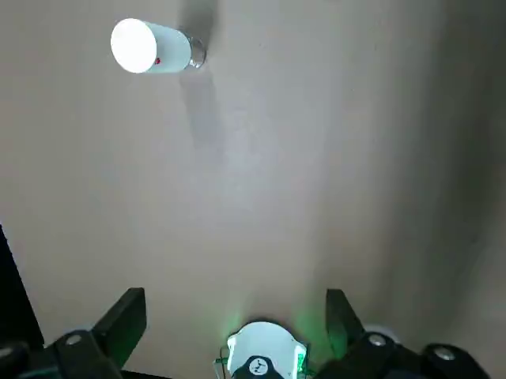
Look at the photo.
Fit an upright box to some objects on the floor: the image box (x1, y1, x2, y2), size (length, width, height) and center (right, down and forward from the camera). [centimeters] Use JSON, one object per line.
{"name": "white cylindrical bottle", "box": [111, 18, 205, 73], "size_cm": [6.6, 5.6, 18.0], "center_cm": [-12.1, -20.0, 44.5]}

